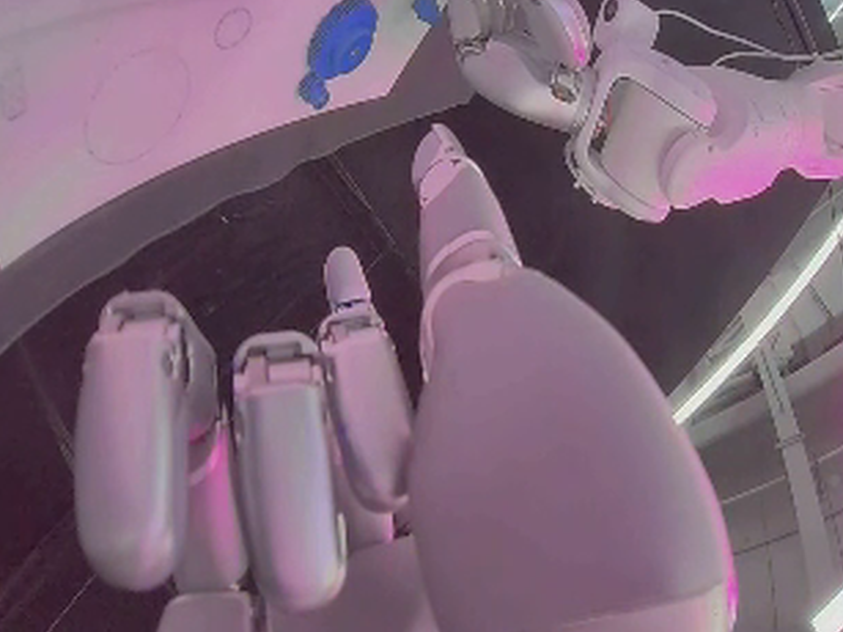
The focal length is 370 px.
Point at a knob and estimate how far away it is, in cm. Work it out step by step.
Location: (339, 39)
Opposite edges: (315, 74), (371, 4)
Size in the image = √((371 − 315)² + (74 − 4)²) = 90 px
Actual size ≈ 6.0 cm
Distance = focal length × actual size / size in the image = 370 × 6.0 / 90 = 24.7 cm
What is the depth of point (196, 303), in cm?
62.5
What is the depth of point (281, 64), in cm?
22.1
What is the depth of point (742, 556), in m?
2.027
